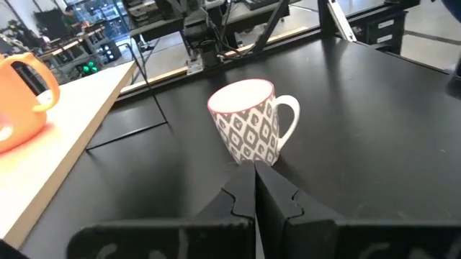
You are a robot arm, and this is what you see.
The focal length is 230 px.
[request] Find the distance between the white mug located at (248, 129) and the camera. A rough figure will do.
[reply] 272 mm.
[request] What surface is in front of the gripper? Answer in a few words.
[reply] A black tabletop
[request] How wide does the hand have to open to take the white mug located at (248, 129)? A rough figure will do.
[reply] 101 mm.
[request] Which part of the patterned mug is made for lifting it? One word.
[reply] Handle
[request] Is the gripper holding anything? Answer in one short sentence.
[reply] No, the gripper isn't clearly holding anything, though its fingertips are right in front of a patterned mug.
